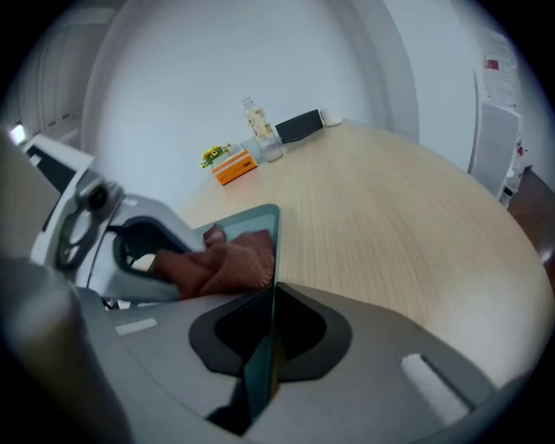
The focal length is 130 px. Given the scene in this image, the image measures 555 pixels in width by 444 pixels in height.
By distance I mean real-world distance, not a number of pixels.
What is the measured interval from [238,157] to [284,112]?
0.523 m

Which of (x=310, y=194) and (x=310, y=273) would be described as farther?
(x=310, y=194)

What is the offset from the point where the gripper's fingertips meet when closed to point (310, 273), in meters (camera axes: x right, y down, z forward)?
(0.037, -0.003, 0.008)

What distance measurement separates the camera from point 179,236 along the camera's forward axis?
0.111m

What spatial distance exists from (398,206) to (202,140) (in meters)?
1.144

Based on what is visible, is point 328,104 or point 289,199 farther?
point 328,104

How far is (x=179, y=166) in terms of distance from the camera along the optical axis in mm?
959

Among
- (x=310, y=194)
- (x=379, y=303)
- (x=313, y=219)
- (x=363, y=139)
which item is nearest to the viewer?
(x=379, y=303)

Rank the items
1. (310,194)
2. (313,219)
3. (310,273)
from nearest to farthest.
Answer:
(310,273) < (313,219) < (310,194)

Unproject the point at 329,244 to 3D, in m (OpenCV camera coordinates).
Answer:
(0.054, 0.025, 0.128)

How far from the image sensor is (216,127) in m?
0.748

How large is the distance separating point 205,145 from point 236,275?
42.73 inches

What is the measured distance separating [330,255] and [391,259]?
5.5cm

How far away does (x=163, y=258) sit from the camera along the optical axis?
0.312 ft

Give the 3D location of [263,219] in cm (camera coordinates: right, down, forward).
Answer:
(-2.2, 0.0, 20.3)

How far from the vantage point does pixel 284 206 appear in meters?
0.208

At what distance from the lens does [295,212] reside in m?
0.188

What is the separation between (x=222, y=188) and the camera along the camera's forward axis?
0.468 meters

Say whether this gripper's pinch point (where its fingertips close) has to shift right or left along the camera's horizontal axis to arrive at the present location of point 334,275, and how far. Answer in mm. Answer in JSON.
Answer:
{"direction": "right", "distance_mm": 57}

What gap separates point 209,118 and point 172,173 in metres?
0.660

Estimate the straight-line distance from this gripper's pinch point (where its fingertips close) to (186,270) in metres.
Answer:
0.069

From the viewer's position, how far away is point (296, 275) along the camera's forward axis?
12.0 cm

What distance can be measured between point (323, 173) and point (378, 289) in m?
0.213

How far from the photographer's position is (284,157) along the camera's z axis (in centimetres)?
42.2

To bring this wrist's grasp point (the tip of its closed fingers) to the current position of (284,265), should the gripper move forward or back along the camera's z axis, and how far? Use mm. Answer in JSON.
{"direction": "forward", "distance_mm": 26}

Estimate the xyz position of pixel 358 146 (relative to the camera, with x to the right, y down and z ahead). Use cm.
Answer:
(19.9, -18.1, 26.5)
